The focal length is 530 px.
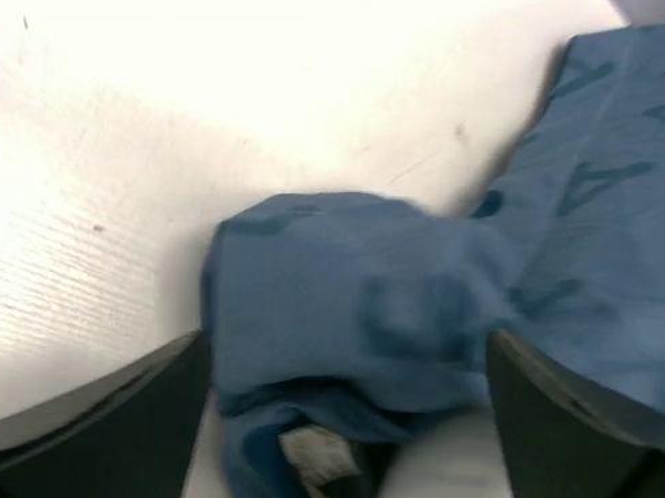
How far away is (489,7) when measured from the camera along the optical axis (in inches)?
17.25

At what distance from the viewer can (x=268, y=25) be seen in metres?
0.32

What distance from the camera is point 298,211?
0.28 meters

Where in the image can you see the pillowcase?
(344, 299)

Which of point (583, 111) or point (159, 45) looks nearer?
point (159, 45)

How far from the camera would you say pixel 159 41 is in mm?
279

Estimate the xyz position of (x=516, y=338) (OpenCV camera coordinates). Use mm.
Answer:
(47, 23, 132)

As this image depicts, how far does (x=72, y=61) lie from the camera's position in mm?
255

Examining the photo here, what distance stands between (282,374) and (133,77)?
0.16 m

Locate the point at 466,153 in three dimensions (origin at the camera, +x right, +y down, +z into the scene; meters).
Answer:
(0.100, -0.071, 0.398)

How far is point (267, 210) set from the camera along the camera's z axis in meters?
0.28

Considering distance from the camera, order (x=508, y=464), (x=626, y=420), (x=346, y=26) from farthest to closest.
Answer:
(x=346, y=26), (x=508, y=464), (x=626, y=420)

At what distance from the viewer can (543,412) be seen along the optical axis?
10.0cm

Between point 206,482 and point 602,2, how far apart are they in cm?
57.3

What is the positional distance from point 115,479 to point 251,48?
0.26 m

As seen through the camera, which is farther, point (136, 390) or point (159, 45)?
point (159, 45)

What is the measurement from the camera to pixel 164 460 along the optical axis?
117mm

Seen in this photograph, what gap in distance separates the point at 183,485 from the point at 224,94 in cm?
21.8
